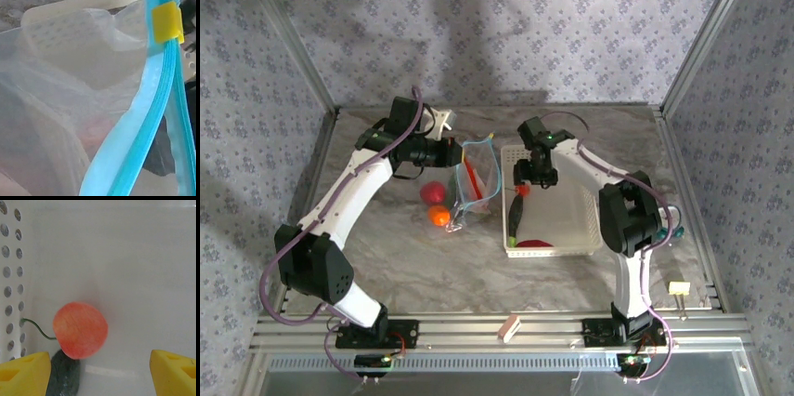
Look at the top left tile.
(1) For my lab report, what is the width of the small yellow slider at <167, 20>? A rough figure will do.
Solution: That'd be about 1 cm.
(2) How far back from the lens is the small yellow slider at <167, 20>? A rough figure will do.
Solution: Estimated at 12 cm.
